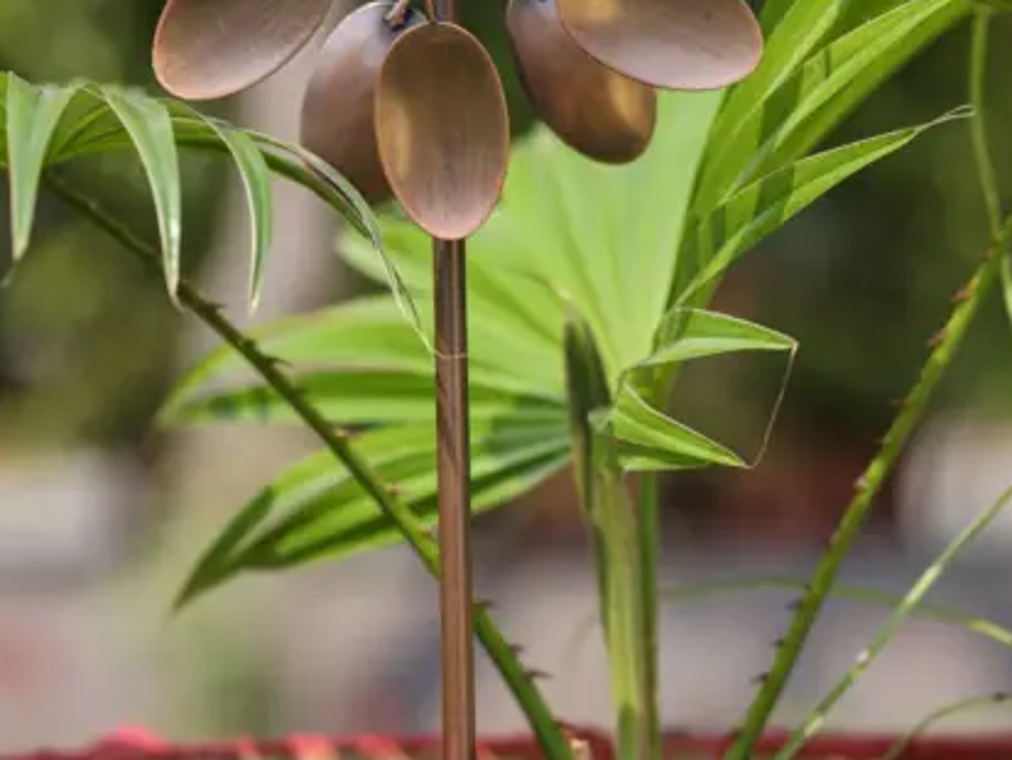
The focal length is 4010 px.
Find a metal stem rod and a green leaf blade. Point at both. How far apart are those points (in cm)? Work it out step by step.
Metal stem rod: at (449, 471), depth ≈ 93.6 cm
Green leaf blade: at (155, 167), depth ≈ 82.5 cm
Difference in the image plane ≈ 8.8 cm
Depth difference = 93.6 − 82.5 = 11.1 cm
Distance = √(difference in the image plane² + depth difference²) = √(8.8² + 11.1²) = 14.2 cm
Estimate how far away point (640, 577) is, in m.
1.043
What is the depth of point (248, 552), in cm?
112.8
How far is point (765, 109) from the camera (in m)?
0.997
